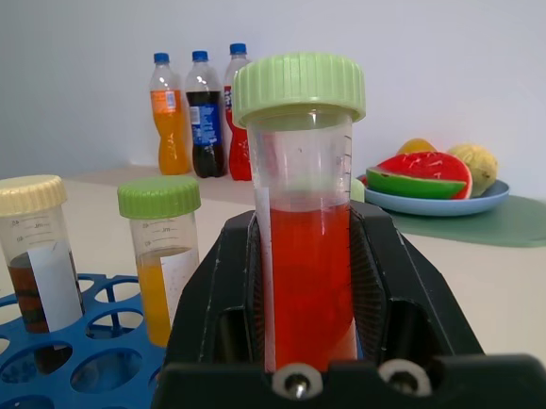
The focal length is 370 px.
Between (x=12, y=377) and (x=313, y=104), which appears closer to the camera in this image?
(x=313, y=104)

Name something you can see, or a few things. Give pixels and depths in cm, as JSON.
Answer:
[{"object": "red tube", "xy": [303, 270], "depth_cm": 8.7}]

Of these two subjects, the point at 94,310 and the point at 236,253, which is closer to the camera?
the point at 236,253

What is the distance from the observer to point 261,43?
2.222 feet

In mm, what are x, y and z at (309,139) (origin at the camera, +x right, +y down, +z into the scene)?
(8, -14, 81)

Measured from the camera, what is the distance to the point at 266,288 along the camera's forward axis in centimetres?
9.1

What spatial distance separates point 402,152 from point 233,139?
1.022 feet

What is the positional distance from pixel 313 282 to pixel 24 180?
0.158m

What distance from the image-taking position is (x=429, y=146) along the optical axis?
556 mm

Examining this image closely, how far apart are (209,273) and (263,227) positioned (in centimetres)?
2.2

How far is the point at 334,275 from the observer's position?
8.8cm

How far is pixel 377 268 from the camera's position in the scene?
0.072m

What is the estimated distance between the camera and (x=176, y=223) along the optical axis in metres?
0.154

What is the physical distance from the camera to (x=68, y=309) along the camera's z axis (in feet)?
0.596

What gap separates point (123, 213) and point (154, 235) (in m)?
0.016

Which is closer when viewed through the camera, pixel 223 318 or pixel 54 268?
pixel 223 318

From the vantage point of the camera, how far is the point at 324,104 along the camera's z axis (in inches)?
3.07

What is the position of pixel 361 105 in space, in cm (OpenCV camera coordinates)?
(2.0, -2.3, 8.6)
